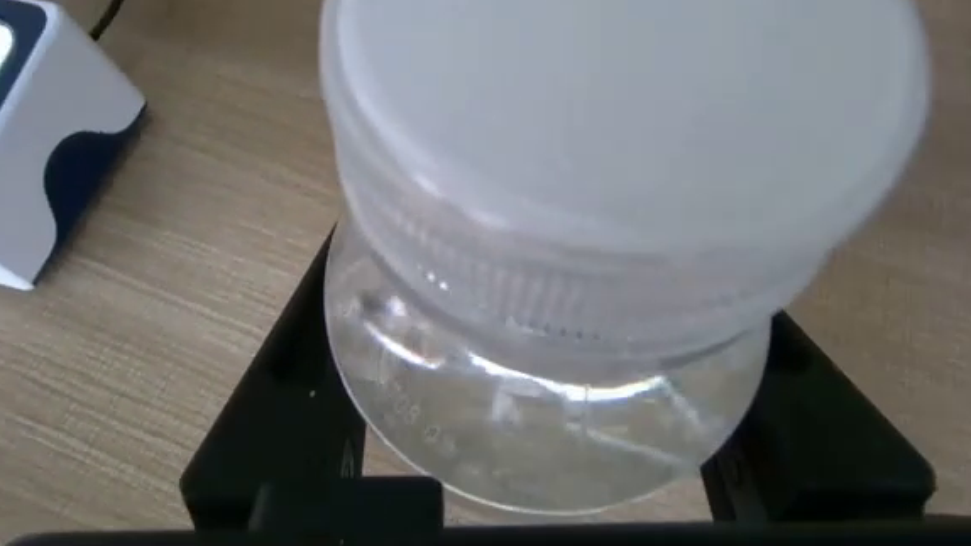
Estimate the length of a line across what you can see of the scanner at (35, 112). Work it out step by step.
Actual size: about 12.4 cm
Opposite edges: (35, 0), (35, 283)
Apparent size = 283 - 0 = 283 px
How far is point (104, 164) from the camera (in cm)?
27.2
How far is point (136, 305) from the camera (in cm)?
25.1
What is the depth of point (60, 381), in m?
0.24
